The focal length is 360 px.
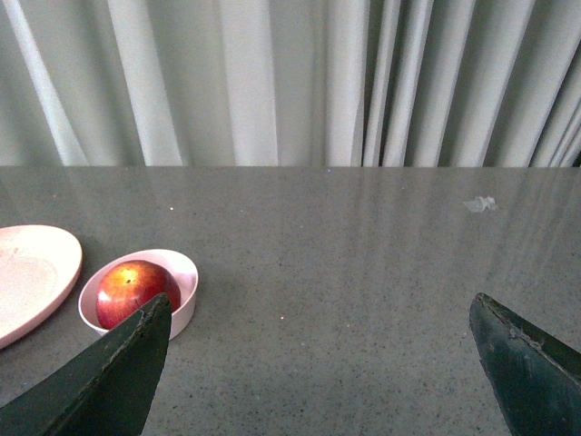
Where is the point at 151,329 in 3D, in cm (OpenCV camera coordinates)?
(-3.3, 2.6, 8.6)

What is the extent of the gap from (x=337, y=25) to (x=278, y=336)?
485 millimetres

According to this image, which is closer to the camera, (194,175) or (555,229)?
(555,229)

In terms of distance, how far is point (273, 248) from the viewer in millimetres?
501

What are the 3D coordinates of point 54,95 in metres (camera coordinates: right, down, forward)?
(-0.435, -0.234, 0.661)

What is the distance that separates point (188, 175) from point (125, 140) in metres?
0.180

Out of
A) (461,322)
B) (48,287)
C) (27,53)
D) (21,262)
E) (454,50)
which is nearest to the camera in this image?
(461,322)

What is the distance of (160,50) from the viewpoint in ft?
2.028

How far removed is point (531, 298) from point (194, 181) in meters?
0.558

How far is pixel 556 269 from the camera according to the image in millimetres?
461

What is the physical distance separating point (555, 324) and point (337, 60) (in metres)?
0.488

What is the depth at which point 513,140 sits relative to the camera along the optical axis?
68.3 cm

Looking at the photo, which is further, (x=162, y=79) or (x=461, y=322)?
(x=162, y=79)

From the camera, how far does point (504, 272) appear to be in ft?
1.503

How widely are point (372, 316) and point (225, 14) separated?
516 mm

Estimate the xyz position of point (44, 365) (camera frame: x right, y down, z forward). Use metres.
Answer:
(-0.237, 0.138, 0.345)

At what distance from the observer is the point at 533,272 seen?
45.6 centimetres

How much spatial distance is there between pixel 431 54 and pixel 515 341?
0.624 metres

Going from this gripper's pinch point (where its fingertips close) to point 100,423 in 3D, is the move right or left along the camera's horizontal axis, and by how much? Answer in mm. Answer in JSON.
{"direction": "left", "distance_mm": 45}

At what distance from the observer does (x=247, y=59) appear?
2.019 ft

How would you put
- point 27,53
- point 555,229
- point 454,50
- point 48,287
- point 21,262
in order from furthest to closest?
point 27,53 > point 454,50 > point 555,229 > point 21,262 > point 48,287

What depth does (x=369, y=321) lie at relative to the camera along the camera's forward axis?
390 millimetres

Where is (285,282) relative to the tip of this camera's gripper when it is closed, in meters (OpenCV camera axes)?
(-0.014, 0.051, 0.341)

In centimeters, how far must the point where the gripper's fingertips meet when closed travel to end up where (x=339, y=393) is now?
25.9

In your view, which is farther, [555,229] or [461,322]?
[555,229]

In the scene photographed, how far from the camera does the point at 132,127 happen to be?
0.735 metres

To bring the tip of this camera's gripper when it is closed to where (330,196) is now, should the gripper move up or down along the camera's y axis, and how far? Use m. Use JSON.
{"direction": "up", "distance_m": 0.067}
